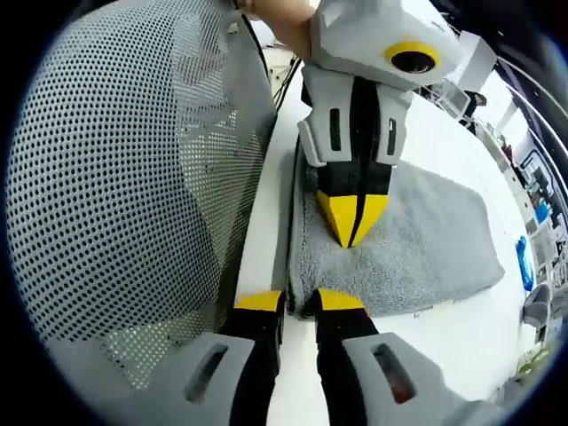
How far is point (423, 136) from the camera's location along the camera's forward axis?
0.32m

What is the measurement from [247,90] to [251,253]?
15.4 centimetres

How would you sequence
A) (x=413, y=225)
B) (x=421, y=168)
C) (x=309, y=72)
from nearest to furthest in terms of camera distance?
(x=309, y=72) → (x=413, y=225) → (x=421, y=168)

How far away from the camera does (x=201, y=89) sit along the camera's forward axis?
9.6 centimetres

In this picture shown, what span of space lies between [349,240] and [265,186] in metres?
0.09

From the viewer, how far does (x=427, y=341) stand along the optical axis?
0.11 metres

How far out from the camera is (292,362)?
3.75 inches

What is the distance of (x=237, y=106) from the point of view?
0.474 ft

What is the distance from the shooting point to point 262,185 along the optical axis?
16.9cm

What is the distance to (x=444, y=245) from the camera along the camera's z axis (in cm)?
15.8

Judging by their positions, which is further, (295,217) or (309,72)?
(295,217)

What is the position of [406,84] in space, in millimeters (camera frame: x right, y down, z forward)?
(74, -81, 88)

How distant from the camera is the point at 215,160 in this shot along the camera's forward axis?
0.12m

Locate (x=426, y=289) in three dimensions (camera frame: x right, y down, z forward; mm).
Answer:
(117, 74, 124)

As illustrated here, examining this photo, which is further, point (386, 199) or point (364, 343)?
point (386, 199)

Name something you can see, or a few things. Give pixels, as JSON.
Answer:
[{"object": "chair", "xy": [134, 177]}]

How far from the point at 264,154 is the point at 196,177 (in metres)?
0.11

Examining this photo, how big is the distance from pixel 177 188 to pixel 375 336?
116mm
